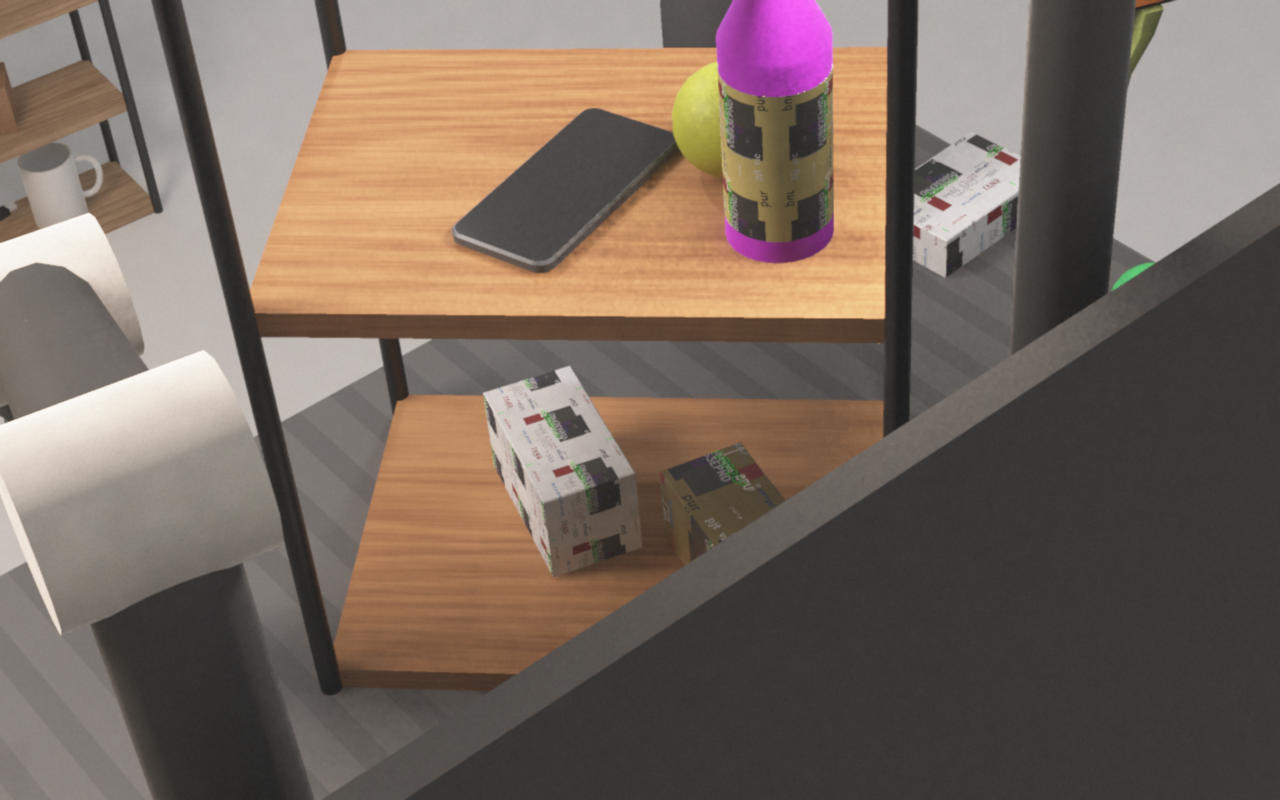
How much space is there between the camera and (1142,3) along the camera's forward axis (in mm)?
1291

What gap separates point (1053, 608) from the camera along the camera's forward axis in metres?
1.031

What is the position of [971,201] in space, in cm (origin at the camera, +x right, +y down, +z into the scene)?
(26.0, -15.6, 172.4)

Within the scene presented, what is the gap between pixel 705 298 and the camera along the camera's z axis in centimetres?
121.0

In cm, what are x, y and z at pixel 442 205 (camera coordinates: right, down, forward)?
(-11.6, -11.5, 129.1)

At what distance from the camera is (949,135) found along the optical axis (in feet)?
11.106

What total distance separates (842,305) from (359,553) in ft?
1.503

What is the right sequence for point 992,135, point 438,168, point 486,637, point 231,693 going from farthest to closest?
point 992,135 → point 486,637 → point 438,168 → point 231,693

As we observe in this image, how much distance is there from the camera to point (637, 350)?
1673 mm

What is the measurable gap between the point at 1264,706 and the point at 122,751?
709 millimetres

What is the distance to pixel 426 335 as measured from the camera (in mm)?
1226

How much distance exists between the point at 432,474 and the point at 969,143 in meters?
0.539

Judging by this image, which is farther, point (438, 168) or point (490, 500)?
point (490, 500)

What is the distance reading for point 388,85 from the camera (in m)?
1.391

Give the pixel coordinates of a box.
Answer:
(563,470)

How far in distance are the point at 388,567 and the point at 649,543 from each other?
0.178 m

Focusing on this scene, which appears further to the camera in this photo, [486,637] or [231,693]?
[486,637]

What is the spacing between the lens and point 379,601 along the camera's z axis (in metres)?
1.469
